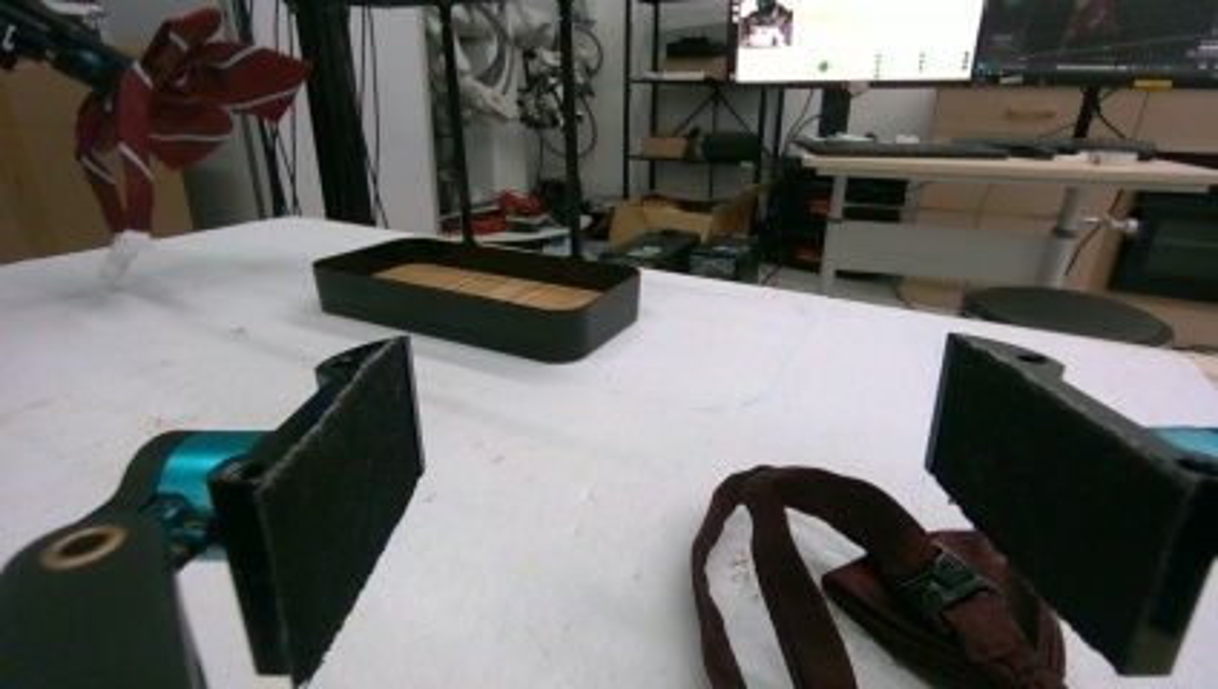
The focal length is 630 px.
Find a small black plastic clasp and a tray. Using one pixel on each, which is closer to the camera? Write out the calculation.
Small black plastic clasp: pixel (946, 584), depth: about 15.6 cm
Tray: pixel (538, 308), depth: about 32.1 cm
Comparison: 15.6 < 32.1
Closer to the camera: small black plastic clasp
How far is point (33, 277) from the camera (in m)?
0.470
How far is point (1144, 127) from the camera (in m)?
1.993
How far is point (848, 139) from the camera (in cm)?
159.9
